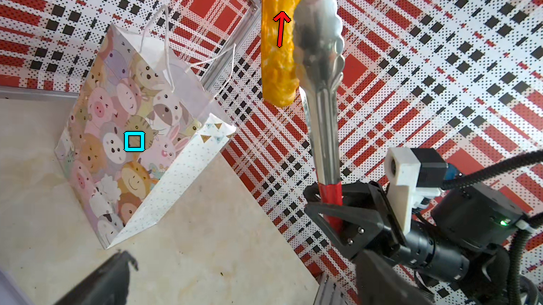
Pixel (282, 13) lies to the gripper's right.
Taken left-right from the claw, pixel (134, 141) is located 154 millimeters left.
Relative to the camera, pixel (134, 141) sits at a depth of 345 millimeters.
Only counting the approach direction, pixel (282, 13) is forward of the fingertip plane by 128 millimeters.
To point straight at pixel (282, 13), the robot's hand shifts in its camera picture up.
